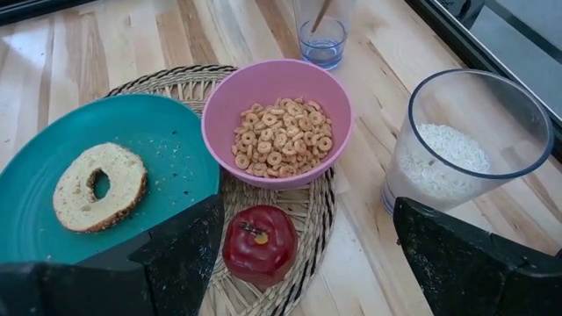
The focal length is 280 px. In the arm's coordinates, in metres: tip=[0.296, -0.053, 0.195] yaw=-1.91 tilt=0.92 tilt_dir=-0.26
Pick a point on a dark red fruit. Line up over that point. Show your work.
Dark red fruit: at (259, 243)
Going straight down, the gripper lands at: (315, 286)
Gap right in the image ≈ -0.045 m
Gap up in the image ≈ 0.021 m
Image right, in the arm's axes = (cos(yaw), sin(yaw)) = (cos(-1.91), sin(-1.91)) = (-0.333, -0.943)
Image up, in the arm's axes = (-sin(yaw), cos(yaw)) = (0.943, -0.333)
Move = gap right · image right + gap up · image up = -0.045 · (-0.333, -0.943) + 0.021 · (0.943, -0.333) = (0.035, 0.035) m
New position = tip + move = (0.296, -0.053) + (0.035, 0.035) = (0.331, -0.018) m
Distance to move = √(0.035² + 0.035²) = 0.049 m
Lined up before moving (within 0.02 m)? 0.049 ≥ 0.02, so no
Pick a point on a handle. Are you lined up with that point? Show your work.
Handle: at (321, 13)
Going straight down, the gripper lands at: (315, 286)
Gap right in the image ≈ 0.022 m
Gap up in the image ≈ 0.283 m
Image right, in the arm's axes = (cos(yaw), sin(yaw)) = (cos(-1.91), sin(-1.91)) = (-0.333, -0.943)
Image up, in the arm's axes = (-sin(yaw), cos(yaw)) = (0.943, -0.333)
Move = gap right · image right + gap up · image up = 0.022 · (-0.333, -0.943) + 0.283 · (0.943, -0.333) = (0.260, -0.115) m
New position = tip + move = (0.296, -0.053) + (0.260, -0.115) = (0.556, -0.168) m
Distance to move = √(0.260² + (-0.115)²) = 0.284 m
Lined up (within 0.02 m)? 0.284 ≥ 0.02, so no
